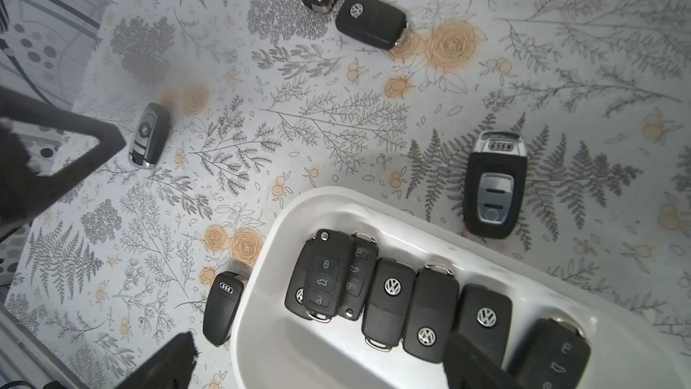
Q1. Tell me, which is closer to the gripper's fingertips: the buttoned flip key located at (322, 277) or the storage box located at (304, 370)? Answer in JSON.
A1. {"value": "buttoned flip key"}

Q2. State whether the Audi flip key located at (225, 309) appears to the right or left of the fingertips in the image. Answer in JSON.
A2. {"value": "left"}

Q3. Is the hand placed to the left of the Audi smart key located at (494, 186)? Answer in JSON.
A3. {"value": true}

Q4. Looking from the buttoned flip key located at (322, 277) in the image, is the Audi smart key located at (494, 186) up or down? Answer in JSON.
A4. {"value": "up"}

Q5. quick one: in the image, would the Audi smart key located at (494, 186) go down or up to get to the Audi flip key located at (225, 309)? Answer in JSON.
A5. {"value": "down"}

